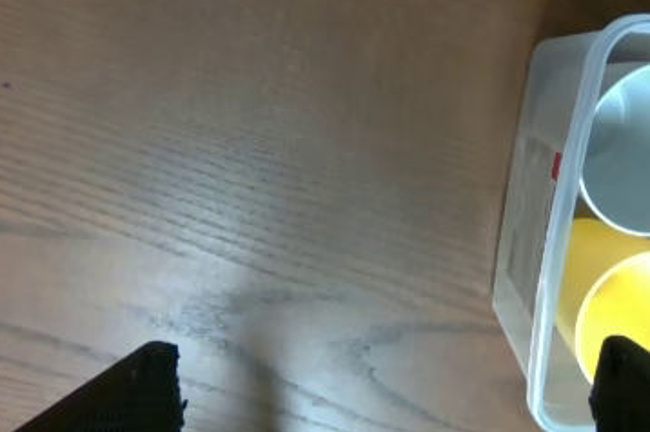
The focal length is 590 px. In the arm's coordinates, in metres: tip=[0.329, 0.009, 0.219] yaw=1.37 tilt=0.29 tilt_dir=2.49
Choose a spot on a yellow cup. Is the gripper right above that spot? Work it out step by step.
Yellow cup: pixel (643, 293)
Where the gripper would land: (319, 137)
Offset right in the image ≈ 0.146 m
Offset up in the image ≈ -0.062 m
Image right, in the arm's axes = (cos(yaw), sin(yaw)) = (cos(1.37), sin(1.37)) = (0.199, 0.980)
Image up, in the arm's axes = (-sin(yaw), cos(yaw)) = (-0.980, 0.199)
Move = offset right · image right + offset up · image up = 0.146 · (0.199, 0.980) + (-0.062) · (-0.980, 0.199) = (0.090, 0.131) m
New position = tip + move = (0.329, 0.009) + (0.090, 0.131) = (0.419, 0.140) m
Distance to move = √(0.090² + 0.131²) = 0.159 m
Lined up (within 0.02 m)? 0.159 ≥ 0.02, so no
